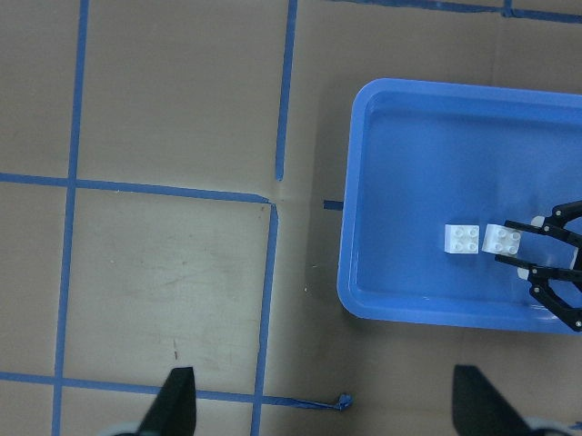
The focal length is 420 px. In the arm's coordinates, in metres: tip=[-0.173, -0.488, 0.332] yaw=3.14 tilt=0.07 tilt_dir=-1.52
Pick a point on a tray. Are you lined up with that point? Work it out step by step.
Tray: pixel (446, 153)
Where the gripper would land: (305, 256)
Gap right in the image: about 0.166 m
Gap up in the image: about 0.119 m
Image right, in the arm's axes = (cos(yaw), sin(yaw)) = (cos(3.14), sin(3.14)) = (-1.000, 0.002)
Image up, in the arm's axes = (-sin(yaw), cos(yaw)) = (-0.002, -1.000)
Move = gap right * image right + gap up * image up = 0.166 * (-1.000, 0.002) + 0.119 * (-0.002, -1.000) = (-0.166, -0.119) m
New position = tip + move = (-0.173, -0.488) + (-0.166, -0.119) = (-0.339, -0.607) m
Length of the move = sqrt((-0.166)^2 + (-0.119)^2) = 0.204 m
Lined up (within 0.02 m)? 0.204 >= 0.02, so no
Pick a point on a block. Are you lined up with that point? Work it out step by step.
Block: pixel (461, 238)
Where the gripper would land: (305, 256)
Gap right in the image: about 0.176 m
Gap up in the image: about 0.021 m
Image right, in the arm's axes = (cos(yaw), sin(yaw)) = (cos(3.14), sin(3.14)) = (-1.000, 0.002)
Image up, in the arm's axes = (-sin(yaw), cos(yaw)) = (-0.002, -1.000)
Move = gap right * image right + gap up * image up = 0.176 * (-1.000, 0.002) + 0.021 * (-0.002, -1.000) = (-0.176, -0.021) m
New position = tip + move = (-0.173, -0.488) + (-0.176, -0.021) = (-0.349, -0.509) m
Length of the move = sqrt((-0.176)^2 + (-0.021)^2) = 0.177 m
Lined up (within 0.02 m)? 0.177 >= 0.02, so no
